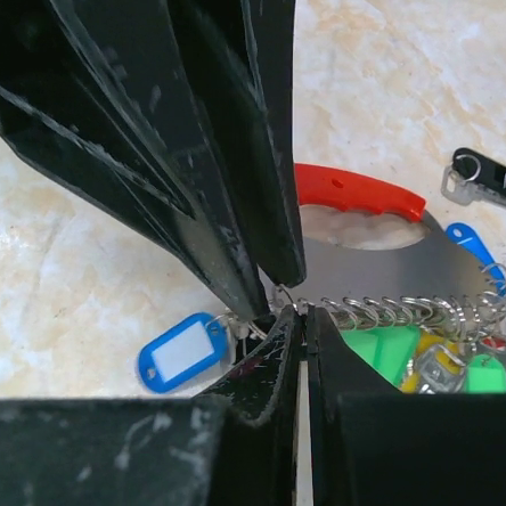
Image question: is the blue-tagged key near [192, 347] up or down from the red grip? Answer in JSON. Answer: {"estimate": "down"}
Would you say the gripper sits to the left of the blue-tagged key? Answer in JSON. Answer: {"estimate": false}
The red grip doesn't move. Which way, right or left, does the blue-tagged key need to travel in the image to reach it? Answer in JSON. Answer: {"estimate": "right"}
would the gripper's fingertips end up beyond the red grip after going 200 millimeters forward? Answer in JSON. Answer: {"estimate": true}
